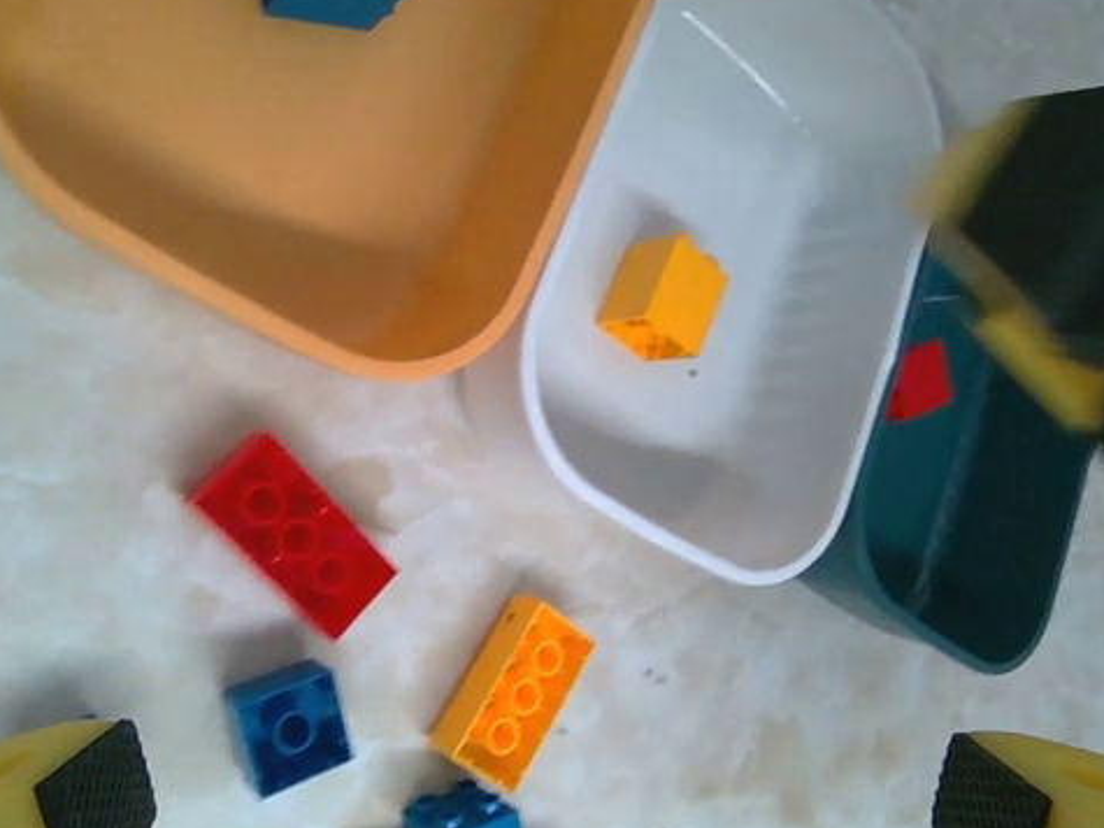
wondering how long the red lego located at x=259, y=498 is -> about 6.5 cm
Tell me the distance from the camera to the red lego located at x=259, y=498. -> about 28.2 cm
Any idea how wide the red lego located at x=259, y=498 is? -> about 3.0 cm
